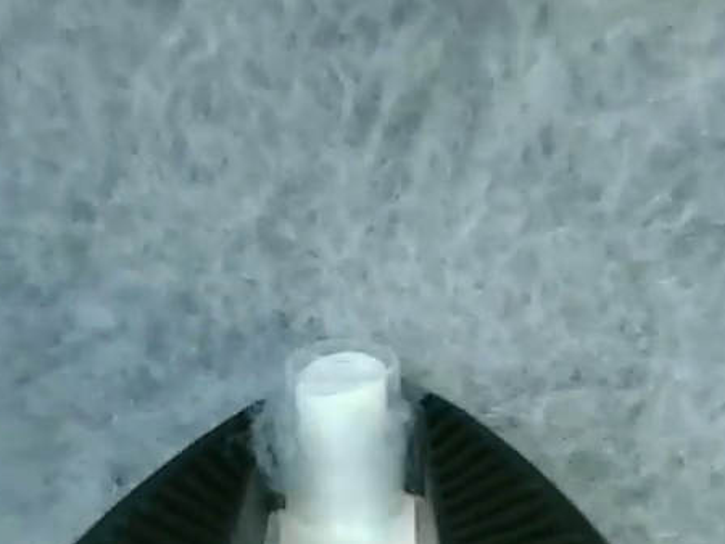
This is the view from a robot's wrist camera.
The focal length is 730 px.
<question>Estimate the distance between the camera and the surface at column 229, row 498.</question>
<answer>102 mm</answer>
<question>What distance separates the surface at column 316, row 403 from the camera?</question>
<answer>110 mm</answer>
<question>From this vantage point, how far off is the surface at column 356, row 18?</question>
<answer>100 mm</answer>
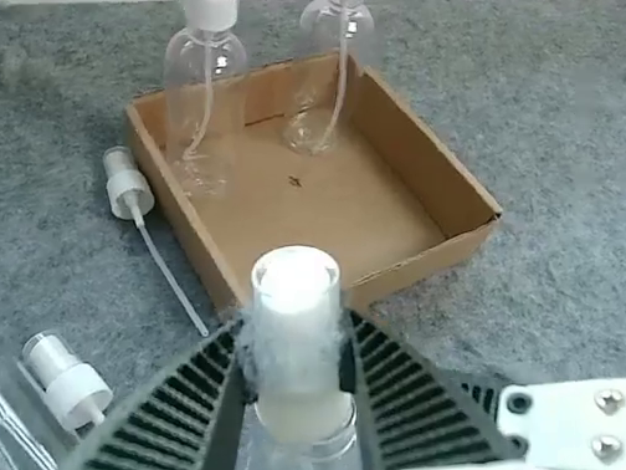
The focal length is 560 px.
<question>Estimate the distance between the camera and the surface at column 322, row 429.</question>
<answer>127 mm</answer>
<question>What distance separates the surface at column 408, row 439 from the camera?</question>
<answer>90 mm</answer>
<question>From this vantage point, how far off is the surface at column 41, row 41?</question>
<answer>337 mm</answer>
